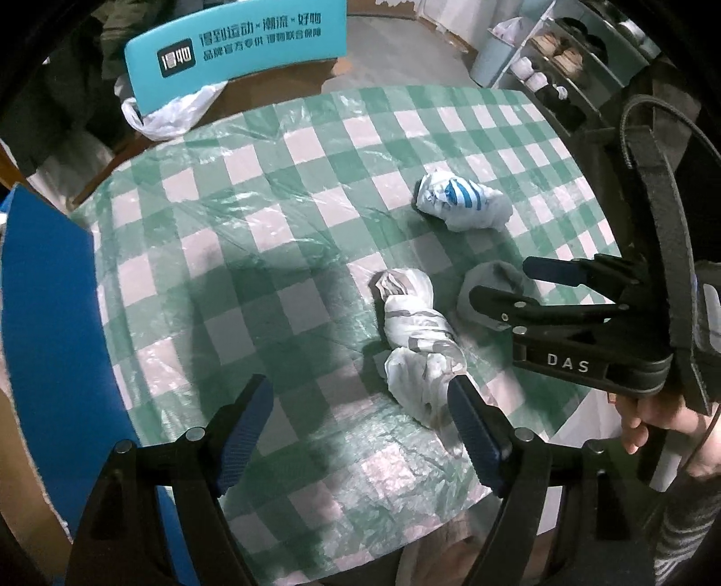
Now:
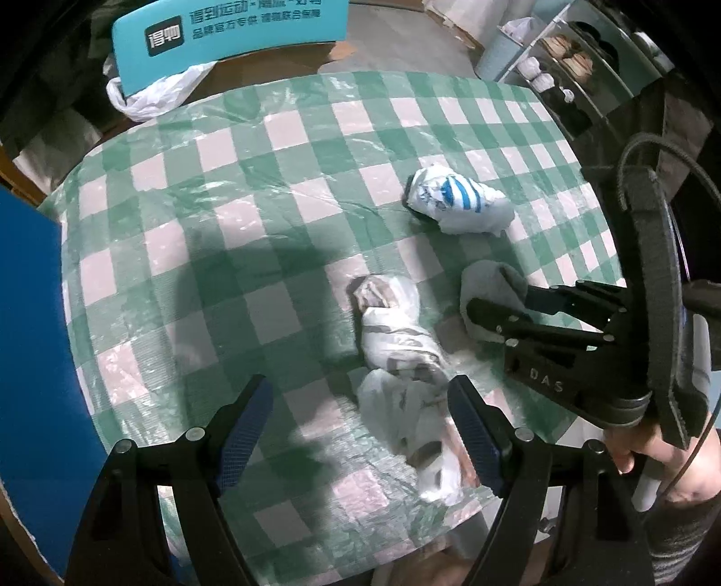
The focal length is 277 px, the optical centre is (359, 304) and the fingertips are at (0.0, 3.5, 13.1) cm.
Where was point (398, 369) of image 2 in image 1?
[419, 347]
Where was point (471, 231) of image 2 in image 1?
[474, 227]
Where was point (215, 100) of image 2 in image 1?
[237, 119]
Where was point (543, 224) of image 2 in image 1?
[541, 218]
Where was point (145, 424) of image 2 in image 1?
[185, 413]
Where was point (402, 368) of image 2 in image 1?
[422, 345]
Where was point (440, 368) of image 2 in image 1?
[455, 344]
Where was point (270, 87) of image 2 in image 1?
[286, 106]
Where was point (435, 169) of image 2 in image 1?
[439, 174]
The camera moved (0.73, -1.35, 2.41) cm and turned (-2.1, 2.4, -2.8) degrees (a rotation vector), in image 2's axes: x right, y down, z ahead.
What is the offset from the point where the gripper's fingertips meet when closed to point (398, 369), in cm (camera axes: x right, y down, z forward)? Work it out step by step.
Match in image 1: (419, 347)
Lens distortion: small
Corrected for the turn = (419, 347) rotated by (2.1, -2.4, 2.8) degrees = (405, 339)
Parallax in y = 339 - 369 = -30 px
Pixels from centre = 339 - 304 = 35 px
Depth = (focal length · move down - pixels from centre · move ahead) / parallax = (277 · (-1.35) - 35 · 2.41) / (-30) = (-373.95 - 84.35) / (-30) = -458.3 / (-30) = 15.3 cm
Right of the camera = (x - centre x) · depth / focal length = (398 - 359) · 15.3 / 277 = 2.2 cm
Down from the camera = (y - centre y) · depth / focal length = (369 - 304) · 15.3 / 277 = 3.6 cm
Offset = (right, down, depth) - fingertips = (2.2, 3.6, 15.3) - (0.0, 3.5, 13.1) = (2.2, 0.1, 2.2) cm
Between the fingers? no
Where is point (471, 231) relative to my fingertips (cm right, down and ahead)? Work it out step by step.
Match in image 1: (474, 227)
Lens distortion: small
Corrected for the turn = (474, 227) rotated by (2.1, -2.4, 2.8) degrees = (466, 223)
Parallax in y = 223 - 231 = -8 px, too small to triangulate
Depth ≈ 20.1 cm
Right of the camera ≈ 8.9 cm
Down from the camera ≈ -5.8 cm
Offset = (right, down, depth) - fingertips = (8.9, -5.8, 20.1) - (0.0, 3.5, 13.1) = (8.9, -9.3, 7.0) cm
Between the fingers? no
